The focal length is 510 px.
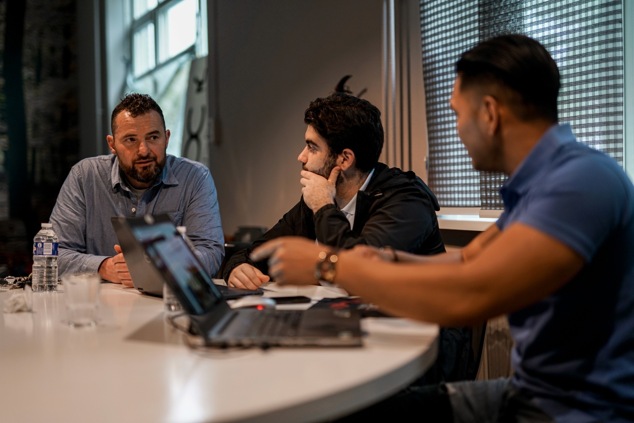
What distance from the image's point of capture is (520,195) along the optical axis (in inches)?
40.5

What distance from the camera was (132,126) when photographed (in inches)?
88.1

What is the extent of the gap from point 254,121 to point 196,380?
3620 mm

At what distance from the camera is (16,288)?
1751 millimetres

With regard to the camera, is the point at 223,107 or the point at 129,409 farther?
the point at 223,107

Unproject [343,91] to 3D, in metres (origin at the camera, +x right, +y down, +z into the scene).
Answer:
(0.16, -0.71, 3.04)

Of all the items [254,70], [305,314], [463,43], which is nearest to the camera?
[305,314]

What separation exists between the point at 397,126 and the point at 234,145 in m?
2.10

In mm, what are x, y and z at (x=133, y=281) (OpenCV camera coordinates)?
(-559, 212, 1557)

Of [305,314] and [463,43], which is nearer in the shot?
[305,314]

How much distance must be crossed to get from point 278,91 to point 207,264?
223 centimetres

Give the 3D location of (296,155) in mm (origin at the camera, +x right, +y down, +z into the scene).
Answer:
(-150, -408, 3709)

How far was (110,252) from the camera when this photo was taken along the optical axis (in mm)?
2193

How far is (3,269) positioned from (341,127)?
1908mm

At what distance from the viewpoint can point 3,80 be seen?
18.9 ft

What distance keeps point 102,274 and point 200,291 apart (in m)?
0.90

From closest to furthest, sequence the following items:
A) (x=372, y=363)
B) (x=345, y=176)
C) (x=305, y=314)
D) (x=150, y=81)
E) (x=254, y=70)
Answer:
(x=372, y=363) → (x=305, y=314) → (x=345, y=176) → (x=254, y=70) → (x=150, y=81)

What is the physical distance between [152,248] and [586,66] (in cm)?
171

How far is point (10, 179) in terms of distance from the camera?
19.0 ft

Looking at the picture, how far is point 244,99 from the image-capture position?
434 cm

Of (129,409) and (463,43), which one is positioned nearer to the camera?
(129,409)

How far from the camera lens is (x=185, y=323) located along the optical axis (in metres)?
1.12

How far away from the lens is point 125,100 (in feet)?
7.53
